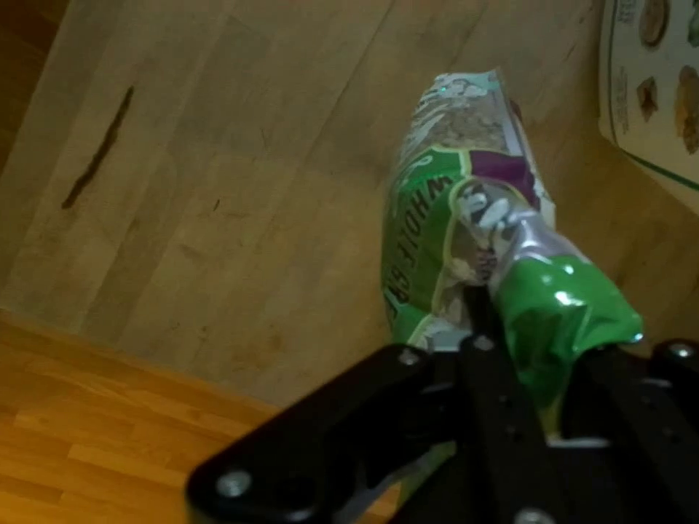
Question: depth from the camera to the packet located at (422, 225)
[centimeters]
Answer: It's 16.2 cm away.

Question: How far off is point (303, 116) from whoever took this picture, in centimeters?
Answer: 31.7 cm, roughly.

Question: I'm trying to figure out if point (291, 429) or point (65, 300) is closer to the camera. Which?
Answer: Point (291, 429) is in front.

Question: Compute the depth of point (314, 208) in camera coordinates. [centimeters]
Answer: The camera is 34.0 cm from point (314, 208).

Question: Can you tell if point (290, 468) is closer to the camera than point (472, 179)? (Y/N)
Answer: Y

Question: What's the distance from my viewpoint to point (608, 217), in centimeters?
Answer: About 36.6 cm.

